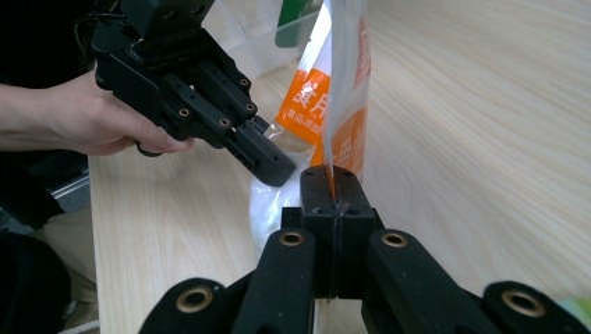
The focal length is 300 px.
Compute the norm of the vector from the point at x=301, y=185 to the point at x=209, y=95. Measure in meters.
0.140 m
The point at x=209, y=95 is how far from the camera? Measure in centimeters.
20.8 cm
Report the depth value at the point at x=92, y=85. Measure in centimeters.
22.1 cm
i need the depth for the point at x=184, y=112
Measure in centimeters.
18.1 cm
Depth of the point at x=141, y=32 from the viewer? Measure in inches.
6.9 in
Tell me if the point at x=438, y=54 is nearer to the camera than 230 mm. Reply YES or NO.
NO
